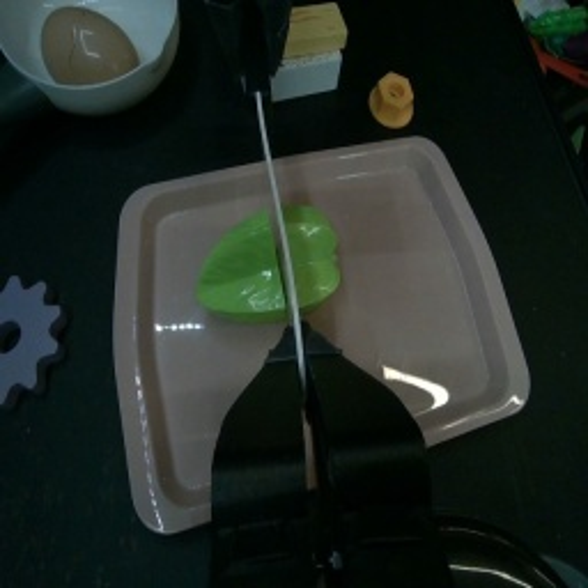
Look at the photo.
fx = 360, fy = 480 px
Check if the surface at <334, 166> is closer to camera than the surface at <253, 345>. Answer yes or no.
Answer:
No.
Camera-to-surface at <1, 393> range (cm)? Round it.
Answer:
17 centimetres.
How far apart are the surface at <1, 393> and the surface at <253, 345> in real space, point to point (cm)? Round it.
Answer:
12 centimetres.
